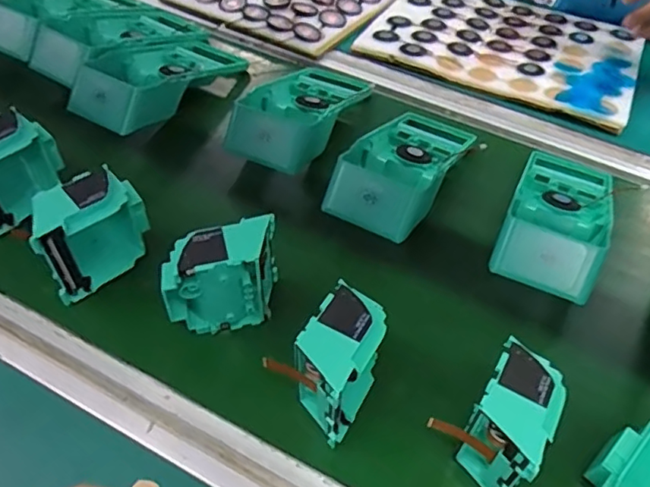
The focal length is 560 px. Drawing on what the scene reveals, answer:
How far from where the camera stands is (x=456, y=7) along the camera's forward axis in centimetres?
74.8

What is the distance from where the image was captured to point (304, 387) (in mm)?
372

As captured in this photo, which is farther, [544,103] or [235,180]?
[544,103]

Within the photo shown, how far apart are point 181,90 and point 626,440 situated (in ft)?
1.64

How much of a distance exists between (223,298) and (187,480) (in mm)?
117

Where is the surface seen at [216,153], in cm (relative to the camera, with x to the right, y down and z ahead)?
(-10.6, -8.9, 56.0)

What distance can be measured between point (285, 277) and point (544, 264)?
20.2 cm

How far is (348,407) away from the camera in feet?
1.20

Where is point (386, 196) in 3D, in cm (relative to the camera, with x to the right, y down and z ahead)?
(5.1, -3.8, 45.3)

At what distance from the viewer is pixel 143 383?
38.1cm

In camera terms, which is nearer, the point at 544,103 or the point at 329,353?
the point at 329,353

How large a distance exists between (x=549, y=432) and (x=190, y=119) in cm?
45.6

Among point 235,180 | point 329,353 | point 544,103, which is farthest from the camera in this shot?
point 544,103

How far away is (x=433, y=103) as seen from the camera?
0.62m

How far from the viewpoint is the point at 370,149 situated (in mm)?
512

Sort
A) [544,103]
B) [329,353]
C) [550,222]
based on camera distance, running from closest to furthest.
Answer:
[329,353] < [550,222] < [544,103]

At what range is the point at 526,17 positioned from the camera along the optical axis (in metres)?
0.73

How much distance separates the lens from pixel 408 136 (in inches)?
21.51

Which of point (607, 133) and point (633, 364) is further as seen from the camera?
point (607, 133)

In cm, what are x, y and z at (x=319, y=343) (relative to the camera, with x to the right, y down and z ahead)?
(-0.3, 5.8, 32.5)

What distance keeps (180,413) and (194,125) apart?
1.045ft

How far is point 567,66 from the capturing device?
0.65 metres

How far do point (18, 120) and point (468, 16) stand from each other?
1.808 feet
